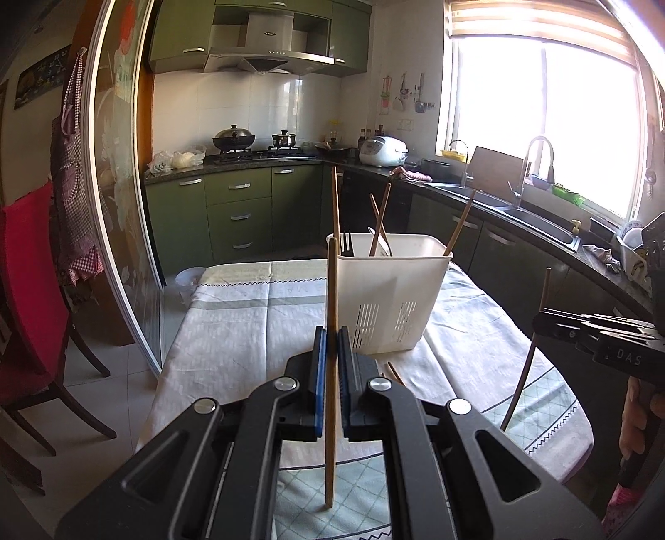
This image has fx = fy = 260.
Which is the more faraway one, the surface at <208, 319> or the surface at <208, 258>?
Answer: the surface at <208, 258>
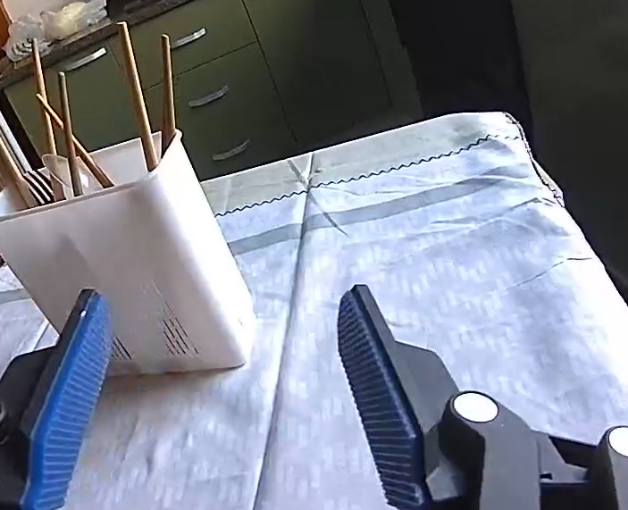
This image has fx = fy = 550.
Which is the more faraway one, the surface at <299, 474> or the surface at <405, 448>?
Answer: the surface at <299, 474>
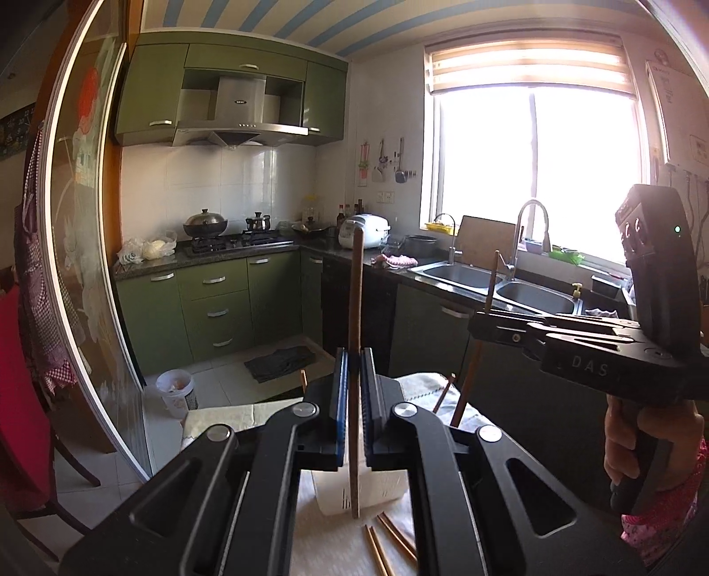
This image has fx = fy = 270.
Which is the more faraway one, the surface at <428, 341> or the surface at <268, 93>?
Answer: the surface at <268, 93>
